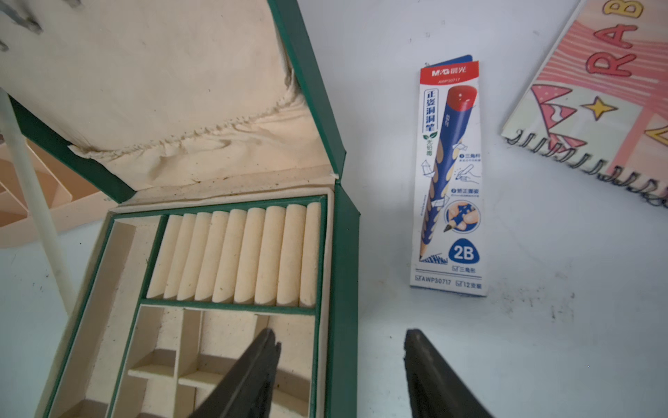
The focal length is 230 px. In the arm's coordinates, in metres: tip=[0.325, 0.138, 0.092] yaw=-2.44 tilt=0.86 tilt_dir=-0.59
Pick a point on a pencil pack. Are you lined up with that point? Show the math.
Pencil pack: pixel (448, 181)
Going straight down, the gripper lands at: (374, 322)
Error right in the picture ≈ 0.062 m
Error up in the picture ≈ 0.094 m
Picture right, in the arm's axes = (cos(yaw), sin(yaw)) = (cos(-2.44), sin(-2.44)) = (-0.764, -0.645)
Picture up, in the arm's axes = (-sin(yaw), cos(yaw)) = (0.645, -0.764)
Move = error right × picture right + error up × picture up = 0.062 × (-0.764, -0.645) + 0.094 × (0.645, -0.764) = (0.013, -0.112) m
New position = tip + move = (0.325, 0.138) + (0.013, -0.112) = (0.338, 0.026) m
Length of the move = √(0.013² + (-0.112)²) = 0.113 m
Lined up (within 0.02 m)? 0.113 ≥ 0.02, so no
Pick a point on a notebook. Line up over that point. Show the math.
Notebook: pixel (596, 108)
Going straight down, the gripper lands at: (374, 322)
Error right in the picture ≈ 0.167 m
Error up in the picture ≈ 0.136 m
Picture right, in the arm's axes = (cos(yaw), sin(yaw)) = (cos(-2.44), sin(-2.44)) = (-0.764, -0.645)
Picture up, in the arm's axes = (-sin(yaw), cos(yaw)) = (0.645, -0.764)
Move = error right × picture right + error up × picture up = 0.167 × (-0.764, -0.645) + 0.136 × (0.645, -0.764) = (-0.040, -0.212) m
New position = tip + move = (0.325, 0.138) + (-0.040, -0.212) = (0.285, -0.074) m
Length of the move = √((-0.040)² + (-0.212)²) = 0.216 m
Lined up before moving (within 0.02 m)? 0.216 ≥ 0.02, so no
